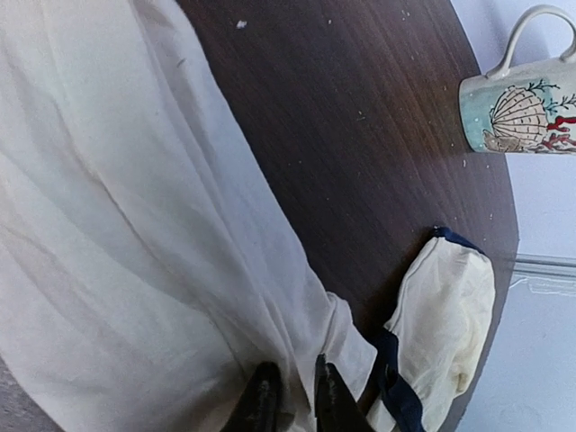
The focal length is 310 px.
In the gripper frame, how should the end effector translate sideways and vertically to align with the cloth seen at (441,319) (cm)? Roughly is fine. It's 10 cm right and 5 cm down in the gripper's frame.
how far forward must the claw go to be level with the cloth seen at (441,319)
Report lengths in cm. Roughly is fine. Around 8 cm forward.
